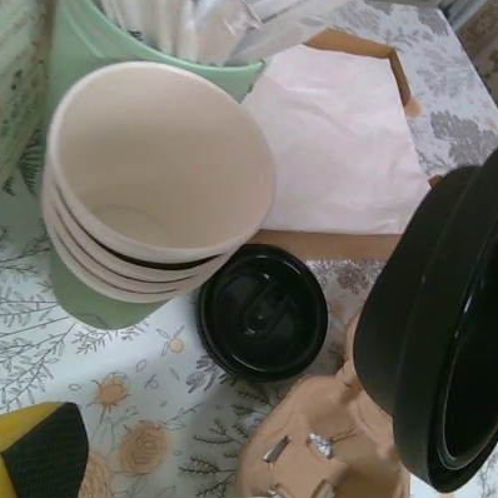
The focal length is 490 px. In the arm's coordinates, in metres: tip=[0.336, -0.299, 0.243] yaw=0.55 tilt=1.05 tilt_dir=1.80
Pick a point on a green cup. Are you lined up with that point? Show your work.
Green cup: pixel (88, 44)
Going straight down, the gripper lands at: (102, 484)
Gap right in the image ≈ -0.059 m
Gap up in the image ≈ 0.166 m
Image right, in the arm's axes = (cos(yaw), sin(yaw)) = (cos(0.55), sin(0.55)) = (0.853, 0.523)
Image up, in the arm's axes = (-sin(yaw), cos(yaw)) = (-0.523, 0.853)
Move = gap right * image right + gap up * image up = -0.059 * (0.853, 0.523) + 0.166 * (-0.523, 0.853) = (-0.137, 0.111) m
New position = tip + move = (0.336, -0.299) + (-0.137, 0.111) = (0.199, -0.188) m
Distance to move = sqrt((-0.137)^2 + 0.111^2) = 0.176 m
Lined up (within 0.02 m)? 0.176 >= 0.02, so no
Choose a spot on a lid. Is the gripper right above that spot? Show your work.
Lid: pixel (263, 312)
Going straight down, the gripper lands at: (102, 484)
Gap right in the image ≈ 0.084 m
Gap up in the image ≈ 0.108 m
Image right, in the arm's axes = (cos(yaw), sin(yaw)) = (cos(0.55), sin(0.55)) = (0.853, 0.523)
Image up, in the arm's axes = (-sin(yaw), cos(yaw)) = (-0.523, 0.853)
Move = gap right * image right + gap up * image up = 0.084 * (0.853, 0.523) + 0.108 * (-0.523, 0.853) = (0.015, 0.136) m
New position = tip + move = (0.336, -0.299) + (0.015, 0.136) = (0.351, -0.163) m
Distance to move = sqrt(0.015^2 + 0.136^2) = 0.137 m
Lined up (within 0.02 m)? 0.137 >= 0.02, so no
